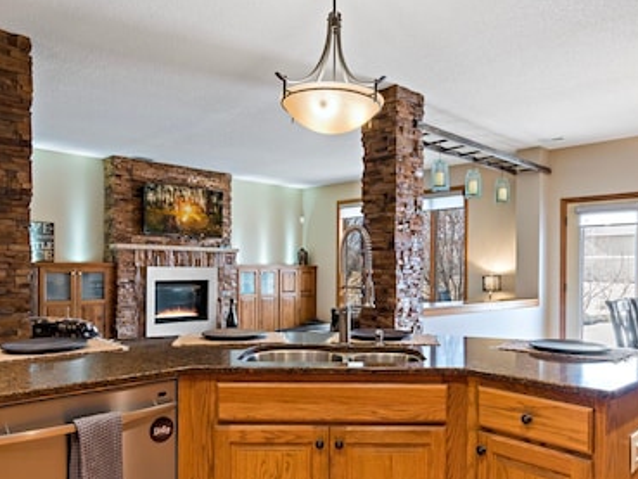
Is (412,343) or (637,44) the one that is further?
(637,44)

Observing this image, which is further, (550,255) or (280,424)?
(550,255)

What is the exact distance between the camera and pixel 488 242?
22.5 feet

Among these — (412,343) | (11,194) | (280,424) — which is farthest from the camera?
(11,194)

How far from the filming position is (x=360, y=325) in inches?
166

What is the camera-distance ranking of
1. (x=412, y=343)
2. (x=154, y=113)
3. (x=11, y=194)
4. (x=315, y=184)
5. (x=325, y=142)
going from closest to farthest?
(x=412, y=343) < (x=11, y=194) < (x=154, y=113) < (x=325, y=142) < (x=315, y=184)

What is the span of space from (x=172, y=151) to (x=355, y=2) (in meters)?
4.28

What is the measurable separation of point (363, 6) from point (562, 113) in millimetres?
2677

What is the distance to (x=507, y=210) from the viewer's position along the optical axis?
671 cm

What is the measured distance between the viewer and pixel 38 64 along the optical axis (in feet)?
12.6

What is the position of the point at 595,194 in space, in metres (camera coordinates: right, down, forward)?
(3.00, -0.48, 5.99)

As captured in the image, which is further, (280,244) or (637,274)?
(280,244)

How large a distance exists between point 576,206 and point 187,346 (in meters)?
5.12

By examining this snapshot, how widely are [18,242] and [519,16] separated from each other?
2.97 m

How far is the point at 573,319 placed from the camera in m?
6.17

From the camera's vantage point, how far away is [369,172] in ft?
13.8

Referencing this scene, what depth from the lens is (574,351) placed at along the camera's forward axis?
216 cm

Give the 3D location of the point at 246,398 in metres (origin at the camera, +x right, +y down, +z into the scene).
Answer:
(-0.26, 0.58, 2.00)

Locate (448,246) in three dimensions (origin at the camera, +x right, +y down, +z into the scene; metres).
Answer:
(1.74, 0.11, 7.39)

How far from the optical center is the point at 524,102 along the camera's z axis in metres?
4.58

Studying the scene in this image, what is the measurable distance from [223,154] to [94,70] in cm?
298

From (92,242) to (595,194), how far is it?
602cm

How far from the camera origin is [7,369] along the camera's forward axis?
1.96 meters
